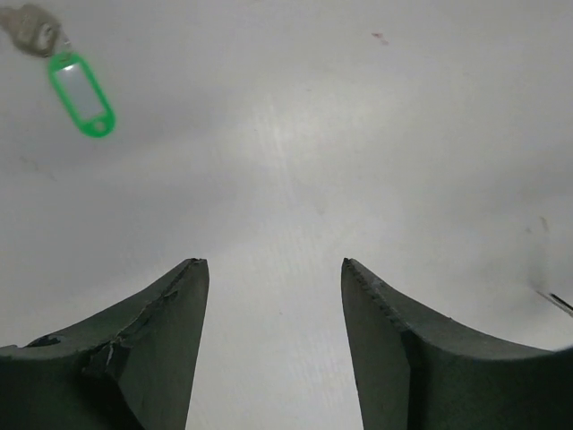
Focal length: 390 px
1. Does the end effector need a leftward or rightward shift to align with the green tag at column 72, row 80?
Left
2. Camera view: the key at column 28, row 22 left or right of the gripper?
Left
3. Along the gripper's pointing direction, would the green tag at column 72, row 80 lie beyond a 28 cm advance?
No
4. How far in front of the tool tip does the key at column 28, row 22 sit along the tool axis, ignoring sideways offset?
0.13 m
